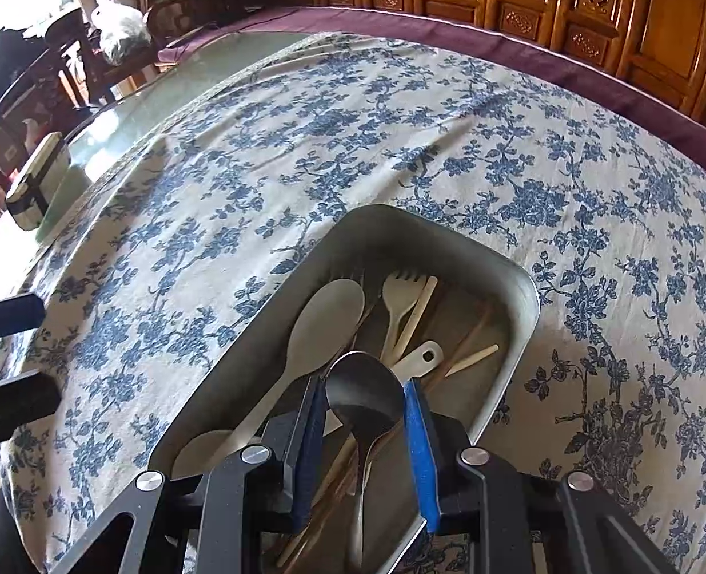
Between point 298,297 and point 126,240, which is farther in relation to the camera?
point 126,240

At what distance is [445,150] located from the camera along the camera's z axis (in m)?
0.308

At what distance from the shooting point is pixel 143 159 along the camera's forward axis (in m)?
0.352

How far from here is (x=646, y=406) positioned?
0.543ft

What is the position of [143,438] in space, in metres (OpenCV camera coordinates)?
(-0.144, 0.101, 0.193)

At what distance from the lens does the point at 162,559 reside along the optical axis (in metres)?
0.048

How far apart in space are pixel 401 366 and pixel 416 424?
8.9 cm

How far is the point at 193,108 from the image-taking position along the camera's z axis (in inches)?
16.88

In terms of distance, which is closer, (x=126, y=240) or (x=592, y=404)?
(x=592, y=404)

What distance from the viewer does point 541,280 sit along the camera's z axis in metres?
0.226

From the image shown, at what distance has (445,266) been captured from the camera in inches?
8.09

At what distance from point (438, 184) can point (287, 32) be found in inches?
22.75

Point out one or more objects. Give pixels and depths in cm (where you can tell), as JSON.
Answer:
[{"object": "dark metal spoon", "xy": [367, 403], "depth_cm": 11.4}, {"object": "metal tray", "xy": [515, 294], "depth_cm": 17.8}, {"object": "small box", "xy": [38, 185]}]

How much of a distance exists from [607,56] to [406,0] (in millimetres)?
693

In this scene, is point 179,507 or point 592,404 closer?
point 179,507

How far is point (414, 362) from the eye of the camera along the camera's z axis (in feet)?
0.614

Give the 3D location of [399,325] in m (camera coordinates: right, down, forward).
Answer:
(0.026, 0.022, 0.199)

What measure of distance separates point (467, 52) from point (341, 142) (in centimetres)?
63.2
